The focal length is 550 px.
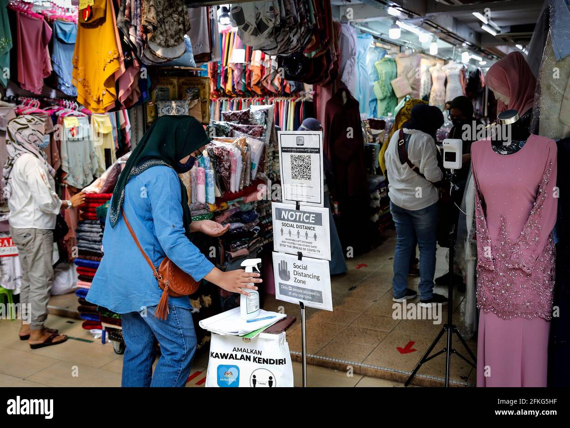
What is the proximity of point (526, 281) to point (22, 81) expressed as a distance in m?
4.74

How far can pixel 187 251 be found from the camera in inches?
97.6

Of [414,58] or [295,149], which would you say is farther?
[414,58]

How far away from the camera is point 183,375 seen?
2642 mm

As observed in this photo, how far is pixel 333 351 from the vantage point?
3985mm

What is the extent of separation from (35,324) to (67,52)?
2.82 m

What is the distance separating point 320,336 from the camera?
4.25m

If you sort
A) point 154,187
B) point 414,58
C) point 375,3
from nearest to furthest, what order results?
point 154,187, point 375,3, point 414,58

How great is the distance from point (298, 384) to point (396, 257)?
181cm

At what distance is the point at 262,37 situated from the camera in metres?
4.14

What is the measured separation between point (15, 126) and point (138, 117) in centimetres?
93

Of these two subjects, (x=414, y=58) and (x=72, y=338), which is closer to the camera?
(x=72, y=338)

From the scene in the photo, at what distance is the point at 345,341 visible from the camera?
4147mm

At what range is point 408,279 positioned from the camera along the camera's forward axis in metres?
5.75

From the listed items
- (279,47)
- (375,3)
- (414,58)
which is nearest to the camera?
(279,47)

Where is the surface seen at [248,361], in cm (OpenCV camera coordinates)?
(-17, 70, 258)

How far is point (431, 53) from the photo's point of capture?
30.8 feet

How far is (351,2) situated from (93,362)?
5.18 metres

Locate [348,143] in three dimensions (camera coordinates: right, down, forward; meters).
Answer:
(0.69, -0.77, 5.99)

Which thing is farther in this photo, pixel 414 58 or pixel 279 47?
pixel 414 58

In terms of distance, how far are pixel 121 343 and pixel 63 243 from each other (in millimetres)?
1820

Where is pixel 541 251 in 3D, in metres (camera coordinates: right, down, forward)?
(1.33, 0.19, 2.84)

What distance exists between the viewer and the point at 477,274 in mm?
3312
